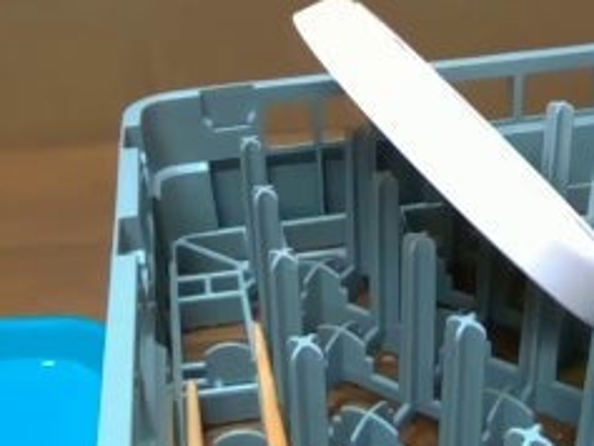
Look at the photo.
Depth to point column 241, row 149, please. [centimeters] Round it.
around 43 centimeters
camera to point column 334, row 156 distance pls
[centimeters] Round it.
around 46 centimeters
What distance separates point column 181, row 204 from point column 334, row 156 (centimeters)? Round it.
around 9 centimeters
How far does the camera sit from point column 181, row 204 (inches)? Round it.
around 18 inches
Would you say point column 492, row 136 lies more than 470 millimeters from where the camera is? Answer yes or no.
no
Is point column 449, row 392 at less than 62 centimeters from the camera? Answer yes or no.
yes
